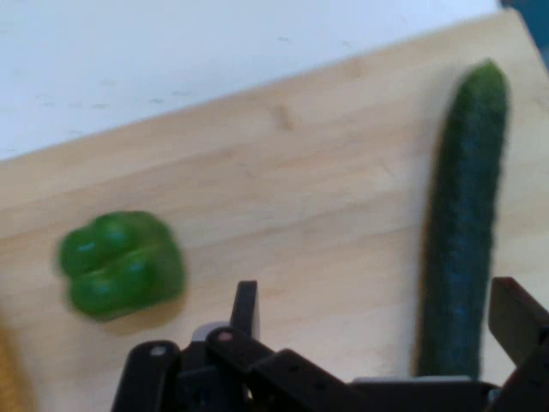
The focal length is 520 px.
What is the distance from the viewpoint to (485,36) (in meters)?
0.39

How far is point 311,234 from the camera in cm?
36.8

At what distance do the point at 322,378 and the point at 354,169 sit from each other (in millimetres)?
281

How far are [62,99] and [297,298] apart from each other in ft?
0.92

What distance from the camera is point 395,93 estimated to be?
388mm

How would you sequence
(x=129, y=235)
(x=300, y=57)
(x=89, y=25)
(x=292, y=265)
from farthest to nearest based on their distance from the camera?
(x=89, y=25)
(x=300, y=57)
(x=292, y=265)
(x=129, y=235)

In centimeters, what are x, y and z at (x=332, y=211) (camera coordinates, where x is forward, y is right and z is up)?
(37.0, 4.1, -0.4)

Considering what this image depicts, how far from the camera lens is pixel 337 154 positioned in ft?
1.25

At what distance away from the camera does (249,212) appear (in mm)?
383

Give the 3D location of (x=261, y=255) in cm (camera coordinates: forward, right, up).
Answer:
(37.1, -1.0, -3.6)

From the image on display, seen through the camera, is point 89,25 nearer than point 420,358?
No

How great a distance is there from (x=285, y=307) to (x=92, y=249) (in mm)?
132

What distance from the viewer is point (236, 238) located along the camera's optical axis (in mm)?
379

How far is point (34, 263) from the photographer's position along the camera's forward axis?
0.41 m

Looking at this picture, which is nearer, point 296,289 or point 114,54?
point 296,289

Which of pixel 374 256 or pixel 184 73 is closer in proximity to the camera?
pixel 374 256

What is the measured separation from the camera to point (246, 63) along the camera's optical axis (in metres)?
0.44

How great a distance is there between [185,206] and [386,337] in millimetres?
174

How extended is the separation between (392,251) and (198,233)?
0.14 meters

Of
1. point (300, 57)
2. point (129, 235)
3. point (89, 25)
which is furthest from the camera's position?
point (89, 25)

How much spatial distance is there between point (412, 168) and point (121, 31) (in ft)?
0.96

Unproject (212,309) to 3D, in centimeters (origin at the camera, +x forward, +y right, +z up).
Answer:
(36.7, -4.4, -7.4)

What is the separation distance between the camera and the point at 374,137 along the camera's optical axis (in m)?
0.38
